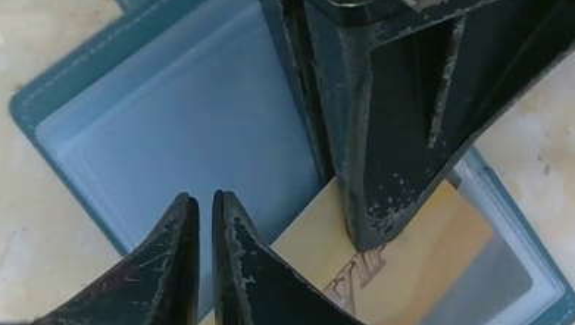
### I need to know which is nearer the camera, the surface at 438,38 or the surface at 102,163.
the surface at 438,38

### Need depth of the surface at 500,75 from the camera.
about 15.5cm

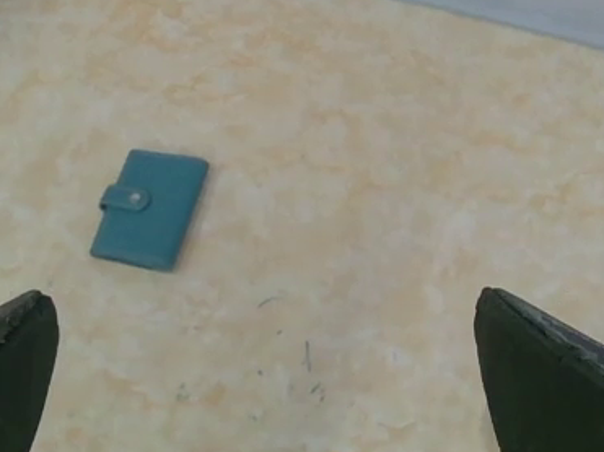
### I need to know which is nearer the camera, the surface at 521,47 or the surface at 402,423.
the surface at 402,423

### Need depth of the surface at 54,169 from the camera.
about 64.3cm

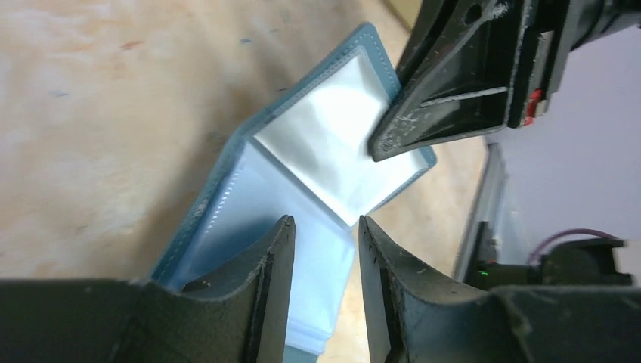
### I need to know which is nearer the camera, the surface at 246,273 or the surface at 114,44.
the surface at 246,273

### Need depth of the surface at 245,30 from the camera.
about 18.1cm

